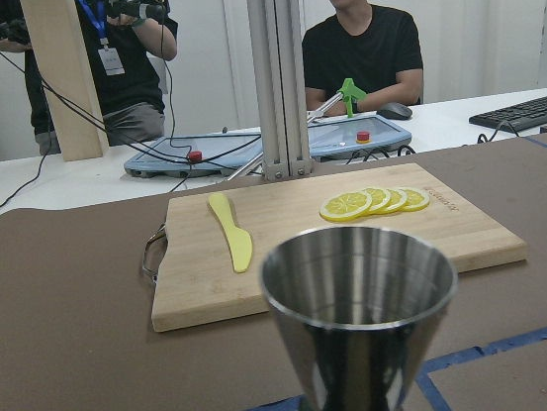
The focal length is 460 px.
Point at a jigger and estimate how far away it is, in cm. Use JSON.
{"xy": [359, 296], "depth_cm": 14.4}
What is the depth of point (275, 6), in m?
0.562
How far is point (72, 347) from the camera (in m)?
0.352
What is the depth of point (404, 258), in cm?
13.9
